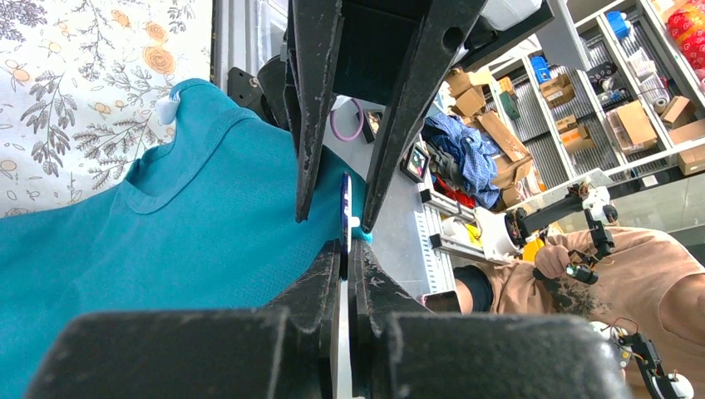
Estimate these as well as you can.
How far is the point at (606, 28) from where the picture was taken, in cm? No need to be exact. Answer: 344 cm
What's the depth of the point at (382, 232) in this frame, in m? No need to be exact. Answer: 0.67 m
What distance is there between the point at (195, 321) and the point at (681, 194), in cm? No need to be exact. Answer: 430 cm
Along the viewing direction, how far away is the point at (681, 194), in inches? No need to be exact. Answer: 125 in
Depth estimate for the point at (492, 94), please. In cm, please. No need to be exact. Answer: 381 cm
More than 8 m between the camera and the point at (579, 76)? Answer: Nope
